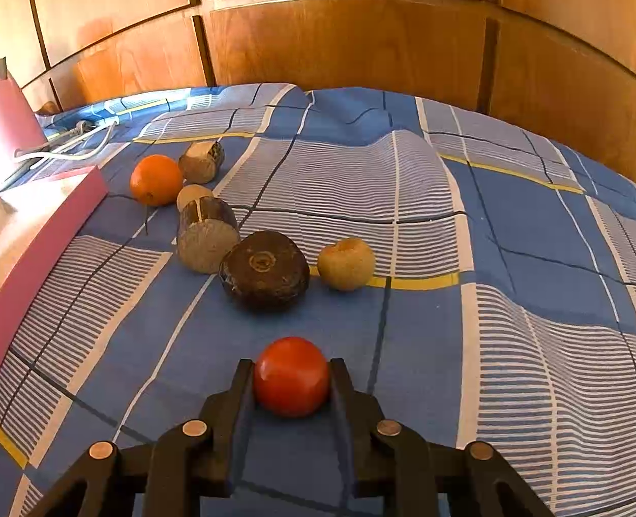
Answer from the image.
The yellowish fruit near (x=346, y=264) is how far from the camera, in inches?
The yellowish fruit near (x=346, y=264) sits about 5.6 inches away.
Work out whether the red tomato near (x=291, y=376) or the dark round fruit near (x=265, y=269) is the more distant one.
The dark round fruit sits farther back.
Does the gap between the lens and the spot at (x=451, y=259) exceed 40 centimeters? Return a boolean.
false
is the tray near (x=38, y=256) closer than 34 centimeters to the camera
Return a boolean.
true
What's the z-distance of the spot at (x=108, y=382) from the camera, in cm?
About 11.1 centimeters from the camera.
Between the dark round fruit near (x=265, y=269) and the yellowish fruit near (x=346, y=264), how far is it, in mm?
Straight line: 37 millimeters.
